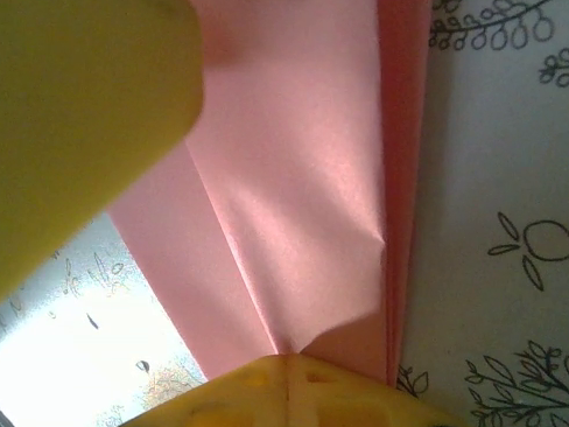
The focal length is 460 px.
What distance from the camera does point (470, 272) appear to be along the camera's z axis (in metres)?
0.065

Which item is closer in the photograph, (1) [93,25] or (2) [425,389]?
(1) [93,25]

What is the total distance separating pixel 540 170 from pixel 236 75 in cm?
4.7

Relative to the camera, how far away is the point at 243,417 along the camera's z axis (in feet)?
0.234

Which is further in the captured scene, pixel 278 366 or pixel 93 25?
pixel 278 366

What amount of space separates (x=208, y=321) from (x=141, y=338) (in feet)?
0.108

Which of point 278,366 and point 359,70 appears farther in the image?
point 278,366

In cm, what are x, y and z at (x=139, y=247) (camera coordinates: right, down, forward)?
(-3.6, 0.9, 11.3)

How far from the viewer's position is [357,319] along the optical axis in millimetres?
78

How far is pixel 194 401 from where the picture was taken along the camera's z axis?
7.1 cm

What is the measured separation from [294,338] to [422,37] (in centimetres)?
5.8

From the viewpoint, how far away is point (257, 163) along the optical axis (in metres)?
0.079

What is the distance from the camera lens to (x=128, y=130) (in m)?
0.046

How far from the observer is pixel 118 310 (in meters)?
0.130

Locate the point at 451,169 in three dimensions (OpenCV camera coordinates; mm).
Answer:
(23, -6, 62)

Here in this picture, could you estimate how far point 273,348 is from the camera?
9.5 centimetres

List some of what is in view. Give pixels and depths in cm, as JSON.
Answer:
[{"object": "paper", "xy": [302, 158], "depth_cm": 7.3}]
